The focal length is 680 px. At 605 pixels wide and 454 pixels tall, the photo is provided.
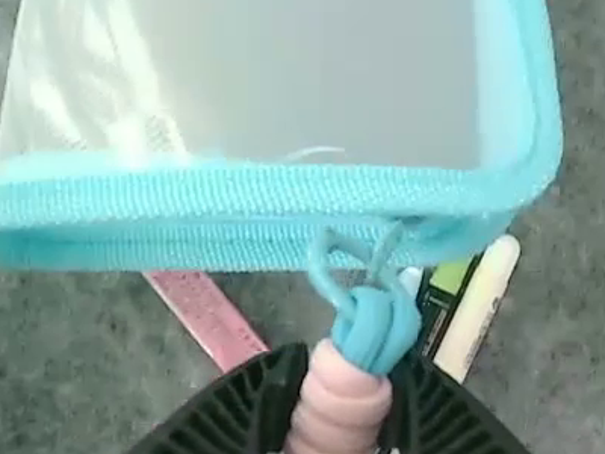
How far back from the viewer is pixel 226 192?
13.4 centimetres

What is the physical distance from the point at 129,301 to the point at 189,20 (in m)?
0.102

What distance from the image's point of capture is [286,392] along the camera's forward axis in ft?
0.381

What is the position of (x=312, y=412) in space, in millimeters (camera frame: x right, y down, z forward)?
(2, 32, 116)

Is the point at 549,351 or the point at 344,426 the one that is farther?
the point at 549,351

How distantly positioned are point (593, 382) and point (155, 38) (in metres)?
0.178

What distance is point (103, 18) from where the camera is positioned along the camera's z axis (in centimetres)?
18.3

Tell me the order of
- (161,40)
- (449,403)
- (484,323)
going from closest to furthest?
1. (449,403)
2. (161,40)
3. (484,323)

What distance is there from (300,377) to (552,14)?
0.575 feet

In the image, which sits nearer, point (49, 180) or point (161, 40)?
point (49, 180)

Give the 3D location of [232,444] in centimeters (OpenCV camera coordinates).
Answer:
(-1.0, 3.1, 9.9)

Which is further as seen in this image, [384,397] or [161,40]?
[161,40]

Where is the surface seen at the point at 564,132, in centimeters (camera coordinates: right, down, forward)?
(9.2, -3.3, 23.2)

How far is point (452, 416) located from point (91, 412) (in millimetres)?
169

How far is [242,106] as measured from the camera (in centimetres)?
17.5

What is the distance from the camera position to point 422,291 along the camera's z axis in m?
0.225

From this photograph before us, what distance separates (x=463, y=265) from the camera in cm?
22.5

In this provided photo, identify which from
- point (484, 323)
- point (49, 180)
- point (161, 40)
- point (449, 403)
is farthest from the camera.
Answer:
point (484, 323)

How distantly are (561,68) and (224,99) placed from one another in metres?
0.126

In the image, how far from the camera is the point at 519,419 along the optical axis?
22.9cm

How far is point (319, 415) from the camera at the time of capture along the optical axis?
115mm

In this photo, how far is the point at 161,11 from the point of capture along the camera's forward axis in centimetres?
18.2

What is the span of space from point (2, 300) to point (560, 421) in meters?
0.195
